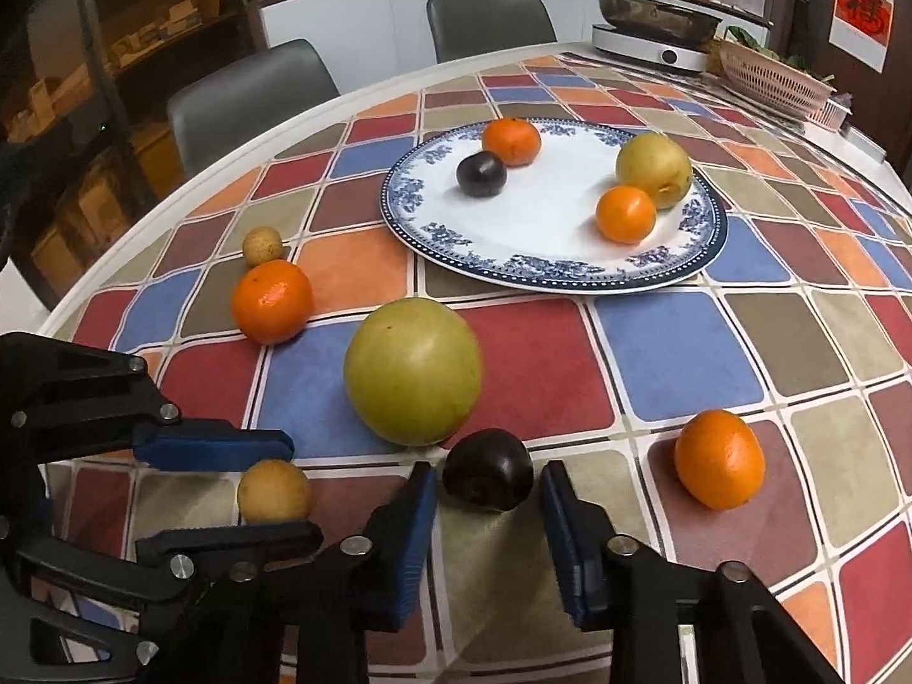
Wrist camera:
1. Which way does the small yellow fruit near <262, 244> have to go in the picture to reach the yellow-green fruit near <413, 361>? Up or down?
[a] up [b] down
[b] down
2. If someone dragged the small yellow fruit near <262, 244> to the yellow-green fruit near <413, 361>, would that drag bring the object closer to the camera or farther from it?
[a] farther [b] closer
[b] closer
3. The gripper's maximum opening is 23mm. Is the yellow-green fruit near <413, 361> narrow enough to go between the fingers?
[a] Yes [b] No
[b] No
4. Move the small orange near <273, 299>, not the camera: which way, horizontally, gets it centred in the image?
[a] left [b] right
[b] right
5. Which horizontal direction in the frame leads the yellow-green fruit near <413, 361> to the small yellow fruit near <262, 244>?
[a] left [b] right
[a] left
